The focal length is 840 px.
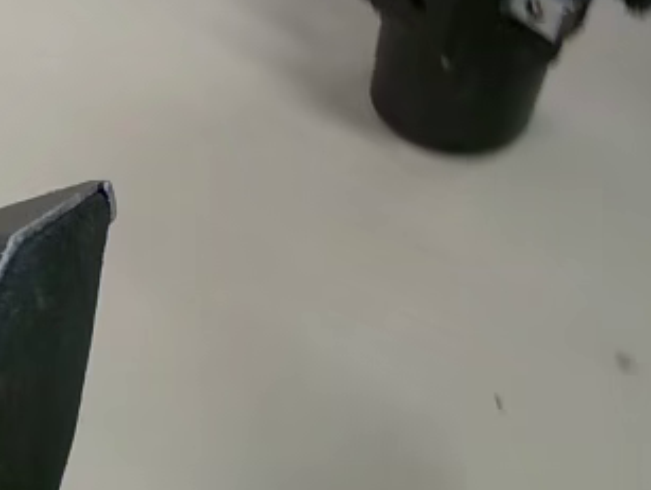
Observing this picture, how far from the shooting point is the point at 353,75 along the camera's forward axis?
24.8 centimetres

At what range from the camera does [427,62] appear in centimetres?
21.1

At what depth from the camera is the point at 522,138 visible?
23.8 centimetres

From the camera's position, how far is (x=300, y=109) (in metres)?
0.237

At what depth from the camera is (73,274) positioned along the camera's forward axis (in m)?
0.086

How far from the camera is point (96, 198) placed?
94 mm
